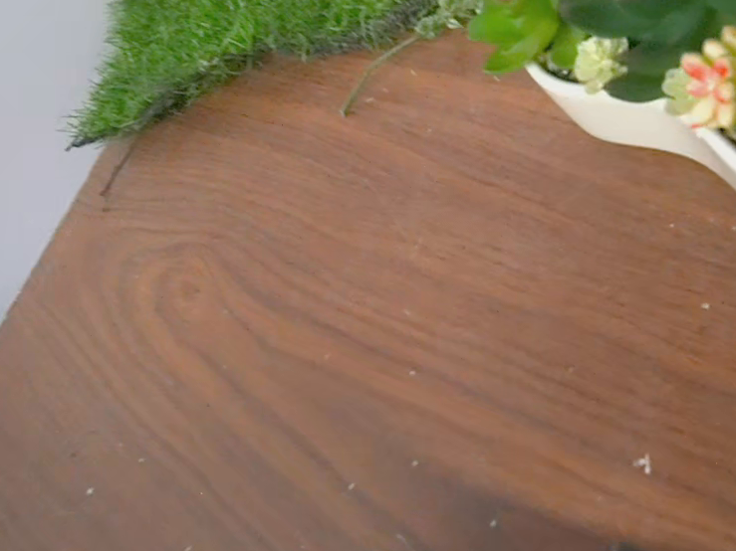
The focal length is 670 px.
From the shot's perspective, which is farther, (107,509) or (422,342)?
(107,509)

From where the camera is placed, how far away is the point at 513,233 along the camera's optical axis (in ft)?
0.82

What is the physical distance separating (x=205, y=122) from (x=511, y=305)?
0.28 metres

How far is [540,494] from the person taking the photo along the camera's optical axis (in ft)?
0.69

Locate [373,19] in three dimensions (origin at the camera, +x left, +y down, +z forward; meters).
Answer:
(-0.005, -0.122, 0.337)

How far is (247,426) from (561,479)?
0.511ft

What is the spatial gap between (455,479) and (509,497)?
0.02m

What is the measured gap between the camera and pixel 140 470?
1.181ft

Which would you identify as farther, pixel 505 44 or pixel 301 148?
pixel 301 148

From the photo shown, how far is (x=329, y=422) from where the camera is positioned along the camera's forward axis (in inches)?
11.08

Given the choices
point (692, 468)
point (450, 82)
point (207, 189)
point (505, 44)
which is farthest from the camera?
point (207, 189)

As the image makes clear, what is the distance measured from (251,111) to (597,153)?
240mm

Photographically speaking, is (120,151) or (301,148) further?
(120,151)

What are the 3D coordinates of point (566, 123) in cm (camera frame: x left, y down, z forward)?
(-7.8, -5.5, 24.8)

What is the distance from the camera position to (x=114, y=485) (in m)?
0.37

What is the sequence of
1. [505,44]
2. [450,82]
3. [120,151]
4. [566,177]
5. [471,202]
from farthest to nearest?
[120,151]
[450,82]
[471,202]
[566,177]
[505,44]

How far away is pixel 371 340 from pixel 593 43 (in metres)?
0.14

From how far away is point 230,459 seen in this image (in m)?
0.32

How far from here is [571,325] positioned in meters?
0.22

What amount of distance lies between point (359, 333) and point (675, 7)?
0.18 metres

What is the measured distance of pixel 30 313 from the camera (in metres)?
0.52

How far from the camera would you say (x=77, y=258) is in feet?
1.65

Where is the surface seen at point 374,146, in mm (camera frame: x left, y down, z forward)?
(-6, -58, 323)
